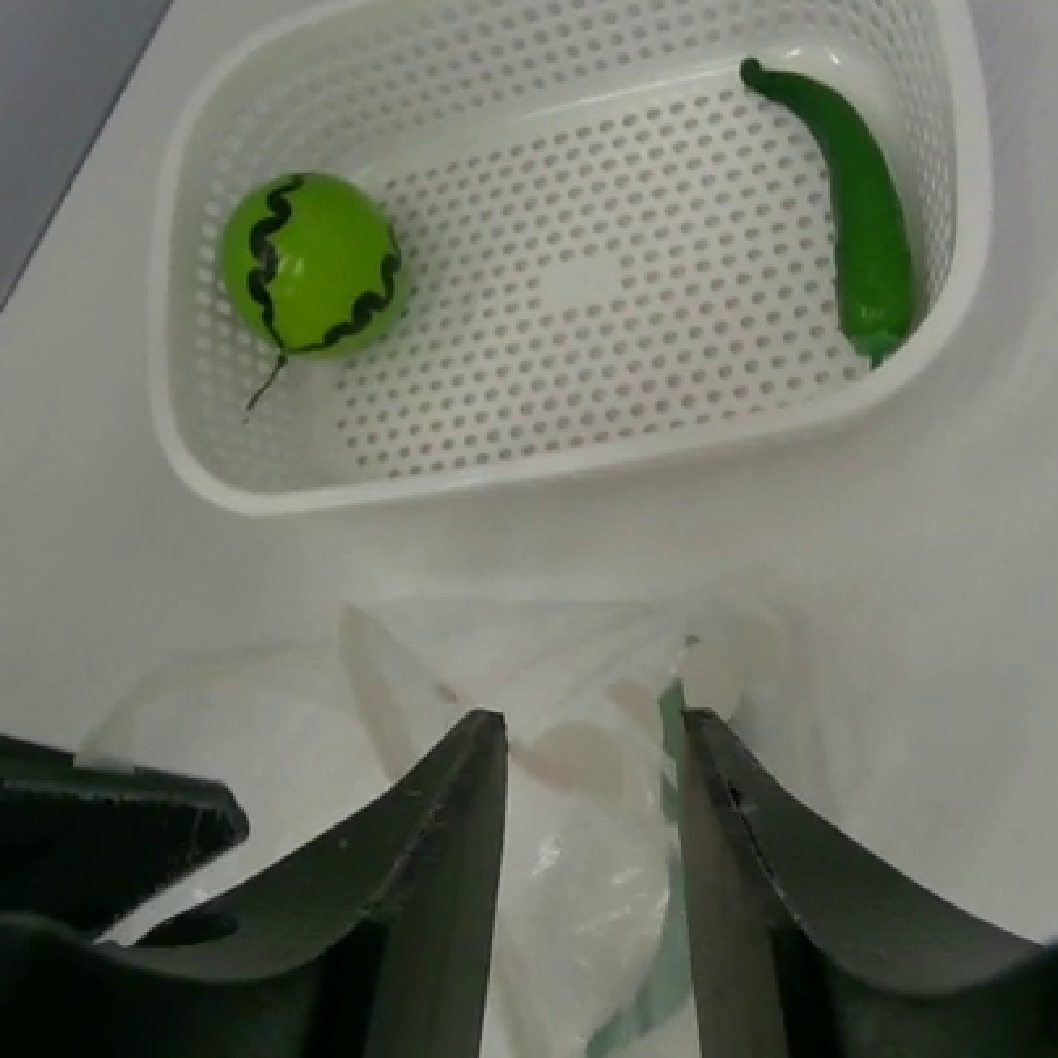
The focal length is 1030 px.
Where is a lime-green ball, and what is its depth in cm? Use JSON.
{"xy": [310, 257], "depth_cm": 45.0}
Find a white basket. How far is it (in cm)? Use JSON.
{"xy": [611, 218], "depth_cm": 49.1}
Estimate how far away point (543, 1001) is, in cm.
43.6
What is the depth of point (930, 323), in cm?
34.9
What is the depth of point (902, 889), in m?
0.09
